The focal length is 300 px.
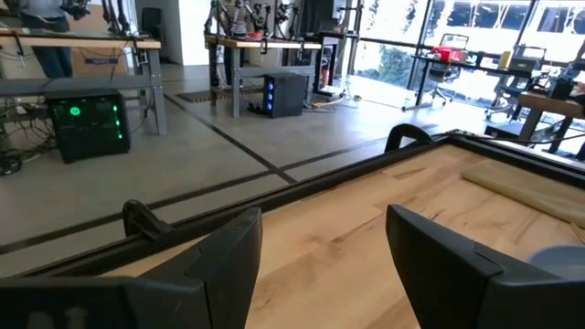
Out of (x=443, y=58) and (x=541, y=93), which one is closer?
(x=541, y=93)

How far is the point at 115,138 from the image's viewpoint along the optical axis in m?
2.307

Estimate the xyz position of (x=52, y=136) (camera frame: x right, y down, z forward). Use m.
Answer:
(-1.942, -0.253, 2.342)

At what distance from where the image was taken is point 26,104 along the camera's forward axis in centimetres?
214.8

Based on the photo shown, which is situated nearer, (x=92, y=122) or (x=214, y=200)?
(x=214, y=200)

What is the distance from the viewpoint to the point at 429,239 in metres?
0.078

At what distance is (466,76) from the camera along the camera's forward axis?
154.76 inches

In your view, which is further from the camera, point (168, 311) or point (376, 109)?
point (376, 109)

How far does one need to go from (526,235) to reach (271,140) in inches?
97.04

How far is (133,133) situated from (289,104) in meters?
1.595

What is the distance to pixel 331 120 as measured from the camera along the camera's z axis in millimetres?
3479

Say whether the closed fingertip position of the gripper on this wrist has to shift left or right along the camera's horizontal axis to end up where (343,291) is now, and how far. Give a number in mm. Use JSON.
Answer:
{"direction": "right", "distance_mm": 39}

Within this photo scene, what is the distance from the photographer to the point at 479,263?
0.208 feet

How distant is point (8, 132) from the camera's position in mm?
2280

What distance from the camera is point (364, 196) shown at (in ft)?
1.561

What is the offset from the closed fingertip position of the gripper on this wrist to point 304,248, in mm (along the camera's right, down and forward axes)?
(1, 77, 246)

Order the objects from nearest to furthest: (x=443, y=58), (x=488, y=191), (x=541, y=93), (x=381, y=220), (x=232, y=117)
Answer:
(x=381, y=220) < (x=488, y=191) < (x=541, y=93) < (x=232, y=117) < (x=443, y=58)

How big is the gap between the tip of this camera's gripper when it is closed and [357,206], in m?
0.352

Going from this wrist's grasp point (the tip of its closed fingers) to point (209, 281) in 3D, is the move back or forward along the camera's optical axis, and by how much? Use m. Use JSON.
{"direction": "back", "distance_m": 0.050}

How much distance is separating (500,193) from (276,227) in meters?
0.420

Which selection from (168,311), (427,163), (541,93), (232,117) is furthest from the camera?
(232,117)

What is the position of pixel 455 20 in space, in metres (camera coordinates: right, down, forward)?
(2.148, -1.977, 3.925)

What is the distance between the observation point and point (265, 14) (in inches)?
120.69

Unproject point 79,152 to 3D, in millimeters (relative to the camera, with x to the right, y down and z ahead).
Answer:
(-1606, -120, 2188)

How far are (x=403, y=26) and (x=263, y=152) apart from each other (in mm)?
3235

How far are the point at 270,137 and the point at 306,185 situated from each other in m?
2.406

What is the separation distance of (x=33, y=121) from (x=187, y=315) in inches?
122.98
